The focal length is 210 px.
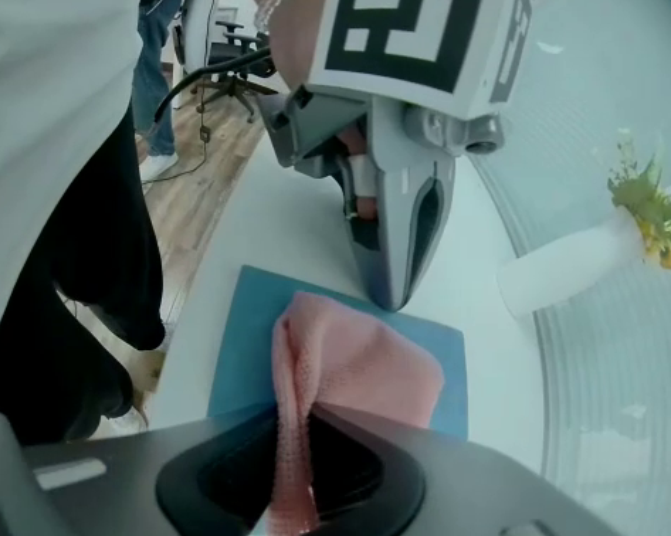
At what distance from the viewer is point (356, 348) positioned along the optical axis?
0.406 ft

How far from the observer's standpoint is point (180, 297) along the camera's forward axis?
915 mm

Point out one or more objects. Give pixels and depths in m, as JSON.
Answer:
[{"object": "flat teal rectangular notebook", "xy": [241, 352], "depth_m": 0.103}, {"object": "pink knitted cloth", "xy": [365, 359], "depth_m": 0.123}]

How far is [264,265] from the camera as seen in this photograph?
14.1 centimetres

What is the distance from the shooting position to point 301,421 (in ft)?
0.269

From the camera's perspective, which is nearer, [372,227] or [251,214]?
[372,227]

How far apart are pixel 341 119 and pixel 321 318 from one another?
99mm

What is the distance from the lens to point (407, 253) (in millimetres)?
139

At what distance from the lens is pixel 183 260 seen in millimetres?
1010

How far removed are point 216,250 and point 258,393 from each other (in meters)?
0.095

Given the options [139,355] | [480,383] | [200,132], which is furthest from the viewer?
[200,132]

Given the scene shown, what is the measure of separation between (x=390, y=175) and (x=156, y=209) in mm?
1513

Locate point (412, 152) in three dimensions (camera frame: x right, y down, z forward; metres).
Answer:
(0.039, -0.058, 0.103)

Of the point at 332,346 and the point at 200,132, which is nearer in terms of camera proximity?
the point at 332,346

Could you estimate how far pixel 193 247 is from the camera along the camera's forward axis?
3.518ft

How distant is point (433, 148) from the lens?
0.109 metres

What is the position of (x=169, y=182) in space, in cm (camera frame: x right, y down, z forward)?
(-111.1, -64.0, 118.5)

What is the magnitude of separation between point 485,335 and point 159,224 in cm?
150.3
